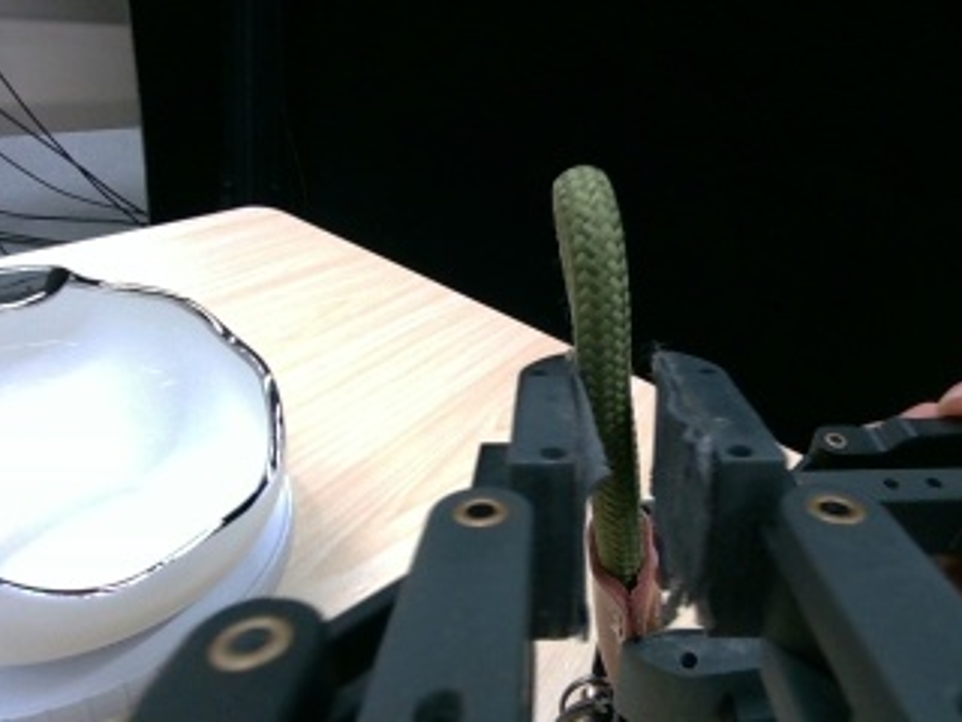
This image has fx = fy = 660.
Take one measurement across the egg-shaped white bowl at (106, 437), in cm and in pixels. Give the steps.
True size ≈ 12.5 cm
Opposite edges: (106, 284), (106, 642)
Size in the image = 642 - 284 = 358 px
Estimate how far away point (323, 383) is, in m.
0.40
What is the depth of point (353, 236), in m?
1.35
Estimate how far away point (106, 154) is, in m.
1.57
